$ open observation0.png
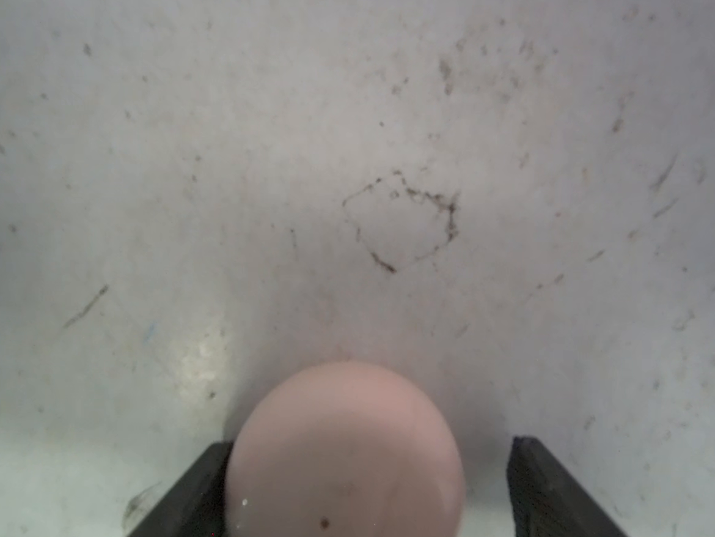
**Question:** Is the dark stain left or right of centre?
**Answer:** Left

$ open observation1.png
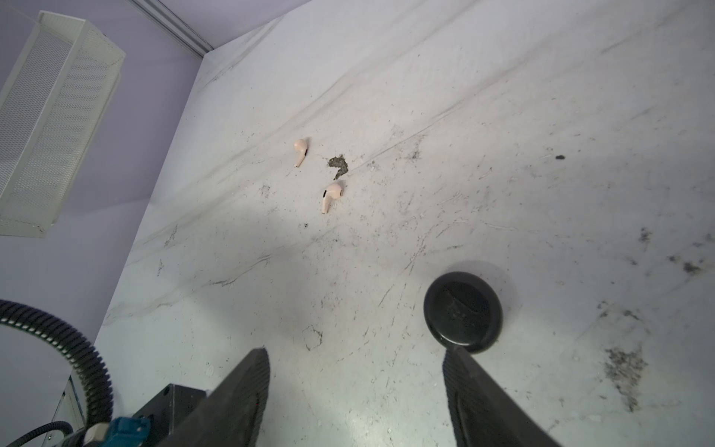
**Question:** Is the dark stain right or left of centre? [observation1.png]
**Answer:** Right

